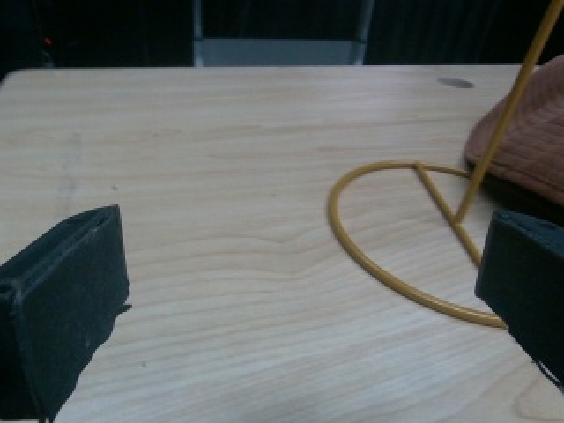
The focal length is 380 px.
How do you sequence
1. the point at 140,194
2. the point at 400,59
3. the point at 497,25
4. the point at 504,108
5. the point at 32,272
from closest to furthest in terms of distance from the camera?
1. the point at 32,272
2. the point at 504,108
3. the point at 140,194
4. the point at 497,25
5. the point at 400,59

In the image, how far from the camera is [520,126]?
27.3cm

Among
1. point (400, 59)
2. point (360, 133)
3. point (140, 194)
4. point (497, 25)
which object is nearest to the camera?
point (140, 194)

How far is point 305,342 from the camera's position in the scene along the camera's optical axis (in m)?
0.162

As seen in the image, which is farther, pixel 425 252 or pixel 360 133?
pixel 360 133

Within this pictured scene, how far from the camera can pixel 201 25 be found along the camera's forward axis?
5.344 feet

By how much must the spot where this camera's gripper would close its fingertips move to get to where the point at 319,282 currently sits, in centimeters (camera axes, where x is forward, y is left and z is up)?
(7.9, -1.4, -2.8)

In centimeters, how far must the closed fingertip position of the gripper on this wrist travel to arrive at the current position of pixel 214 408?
7.2

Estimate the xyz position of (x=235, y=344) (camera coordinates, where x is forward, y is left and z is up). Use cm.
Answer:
(15.8, 1.9, -5.5)

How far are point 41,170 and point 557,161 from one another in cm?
33.3

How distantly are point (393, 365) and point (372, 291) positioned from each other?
0.135 ft

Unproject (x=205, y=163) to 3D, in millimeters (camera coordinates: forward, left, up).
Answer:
(286, 58, 36)

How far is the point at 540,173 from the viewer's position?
0.237m

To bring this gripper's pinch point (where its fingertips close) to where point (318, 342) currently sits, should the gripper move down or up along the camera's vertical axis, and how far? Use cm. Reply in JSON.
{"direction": "down", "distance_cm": 4.8}

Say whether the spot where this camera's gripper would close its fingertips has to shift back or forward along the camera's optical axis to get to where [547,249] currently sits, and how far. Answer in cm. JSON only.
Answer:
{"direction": "back", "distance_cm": 3.8}

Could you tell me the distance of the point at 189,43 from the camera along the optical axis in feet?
5.245

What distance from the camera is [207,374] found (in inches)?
5.71

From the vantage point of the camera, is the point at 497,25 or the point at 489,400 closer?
the point at 489,400

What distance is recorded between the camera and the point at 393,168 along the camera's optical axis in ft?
1.005

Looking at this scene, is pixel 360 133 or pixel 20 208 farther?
pixel 360 133

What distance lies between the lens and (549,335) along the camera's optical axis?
0.075 meters

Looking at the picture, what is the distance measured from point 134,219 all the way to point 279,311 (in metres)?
0.105

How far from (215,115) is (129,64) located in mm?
1403

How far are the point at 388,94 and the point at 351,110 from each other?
0.286 ft

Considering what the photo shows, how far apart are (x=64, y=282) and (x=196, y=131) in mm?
281

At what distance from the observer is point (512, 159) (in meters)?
0.256

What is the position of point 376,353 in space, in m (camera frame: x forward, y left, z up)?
(0.161, -0.039, -0.059)
